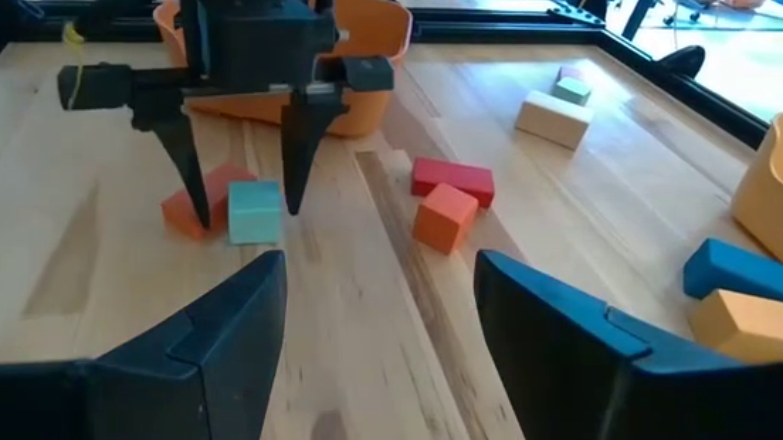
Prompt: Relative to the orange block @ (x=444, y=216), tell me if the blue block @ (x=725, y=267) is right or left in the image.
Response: Right.

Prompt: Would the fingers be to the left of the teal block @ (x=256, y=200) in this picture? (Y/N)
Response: N.

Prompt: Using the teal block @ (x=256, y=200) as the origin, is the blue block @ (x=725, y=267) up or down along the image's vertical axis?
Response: Down.

